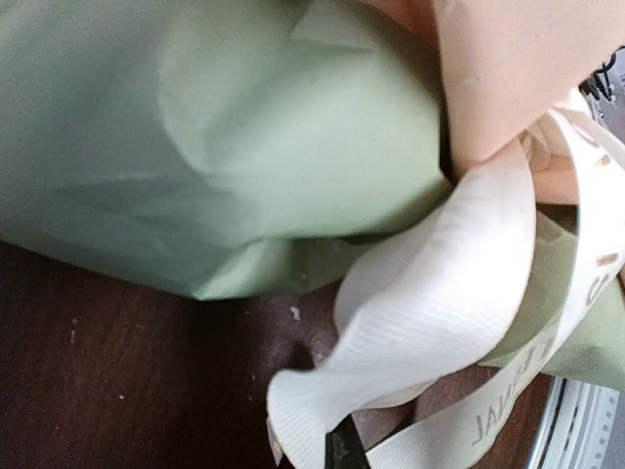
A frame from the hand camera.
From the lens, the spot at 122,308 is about 8.2 cm away.
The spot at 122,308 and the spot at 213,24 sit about 7.8 cm from each other.
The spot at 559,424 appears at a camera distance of 14.3 cm.
